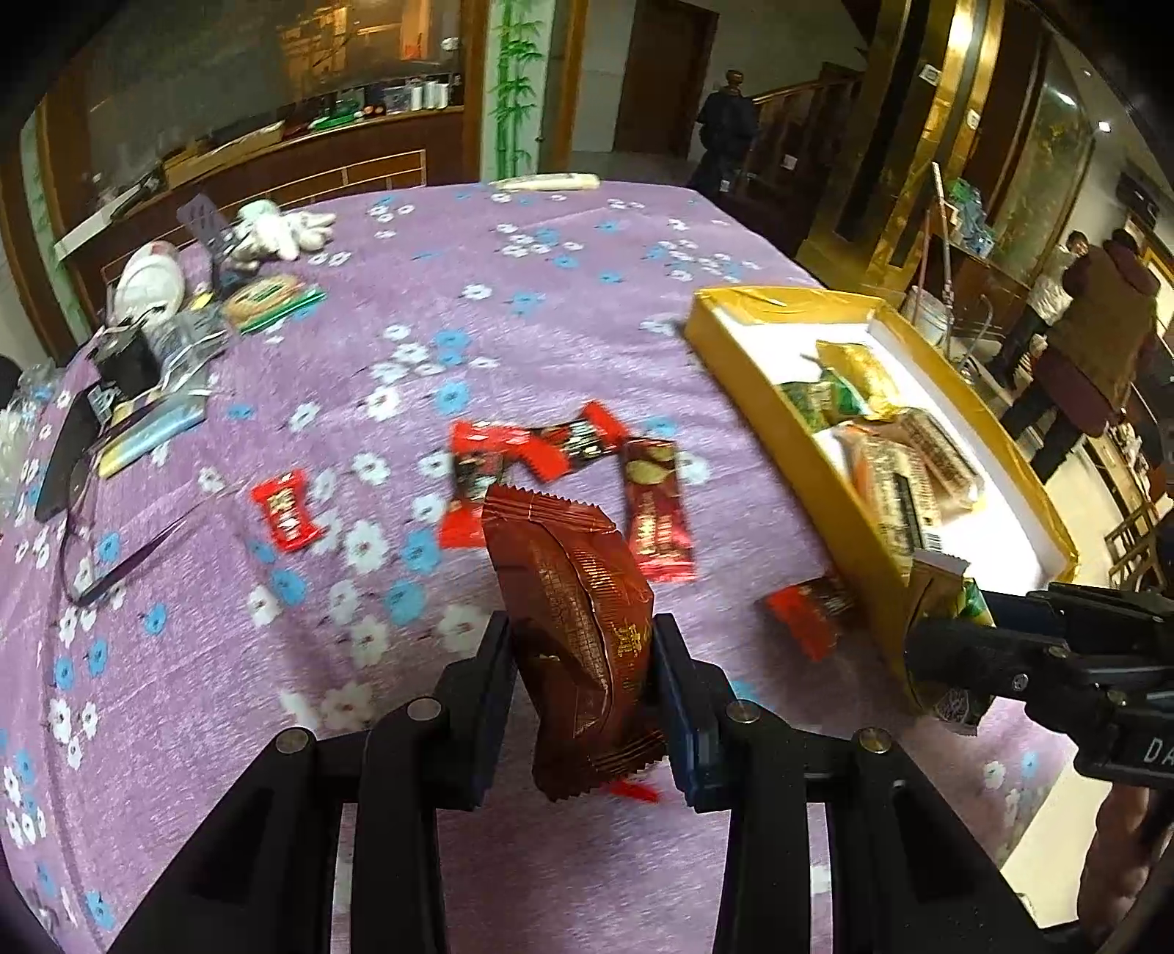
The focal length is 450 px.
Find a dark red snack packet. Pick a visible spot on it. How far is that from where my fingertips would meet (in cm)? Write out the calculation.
Where the fingertips would meet: at (579, 623), depth: about 13.1 cm
Dark red snack packet: at (577, 594), depth: about 10.2 cm
Forward = object depth - fingertip depth = 10.2 - 13.1 = -2.9 cm
Right of the fingertips: about 0.0 cm
Down from the fingertips: about -1.4 cm
Total distance = sqrt(forward^2 + right^2 + down^2) = sqrt((-2.9)^2 + 0.0^2 + (-1.4)^2) = 3.2 cm
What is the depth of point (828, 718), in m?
0.17
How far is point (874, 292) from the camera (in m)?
1.67
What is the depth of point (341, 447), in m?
0.22
